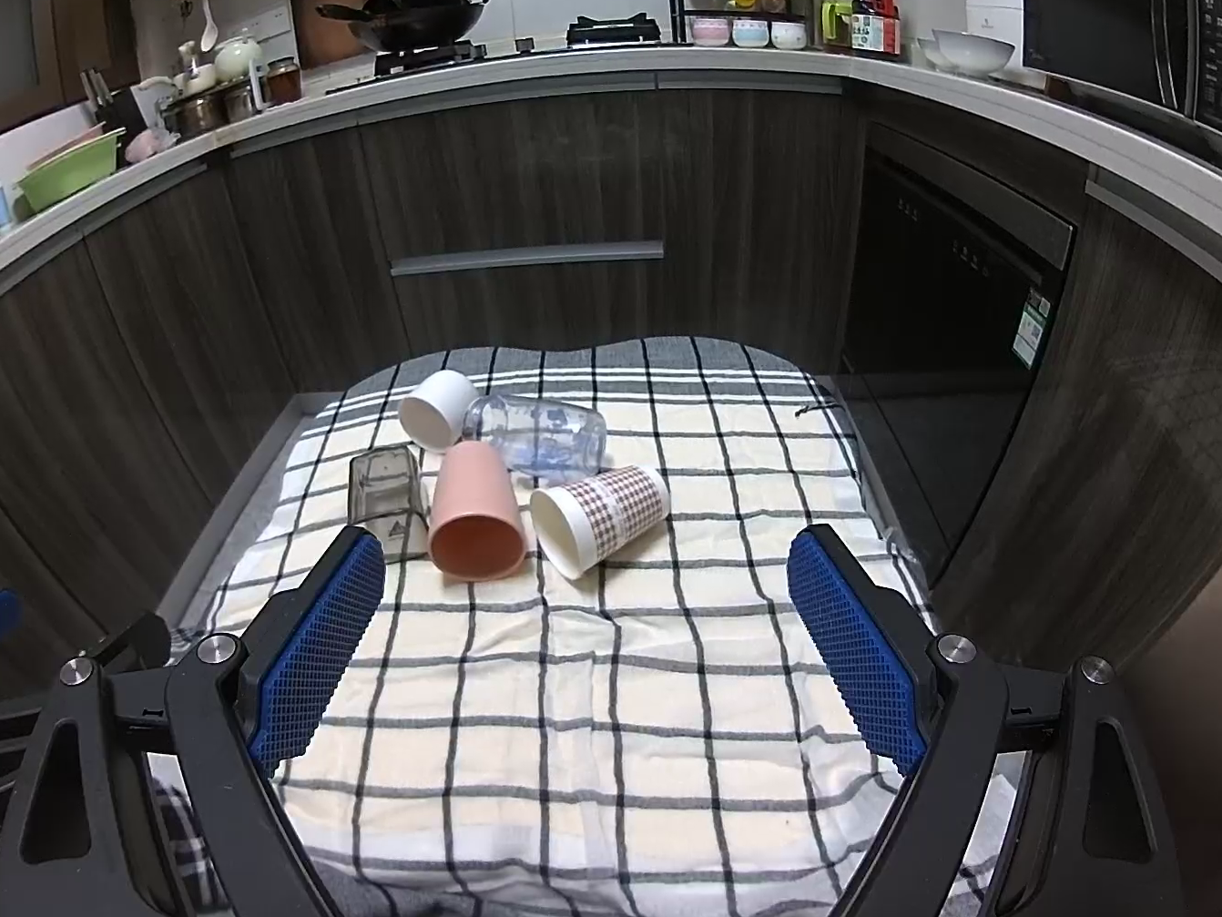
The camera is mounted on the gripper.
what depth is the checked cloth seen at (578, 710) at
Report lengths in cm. About 31.9 cm.
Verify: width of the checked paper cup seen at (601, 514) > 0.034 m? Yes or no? Yes.
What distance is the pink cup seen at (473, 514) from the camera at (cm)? About 38.3 cm.
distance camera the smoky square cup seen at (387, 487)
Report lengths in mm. About 510 mm.
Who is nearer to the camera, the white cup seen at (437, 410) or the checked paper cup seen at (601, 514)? The checked paper cup.
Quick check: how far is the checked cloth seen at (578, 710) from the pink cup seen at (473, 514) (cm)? About 15.4 cm.
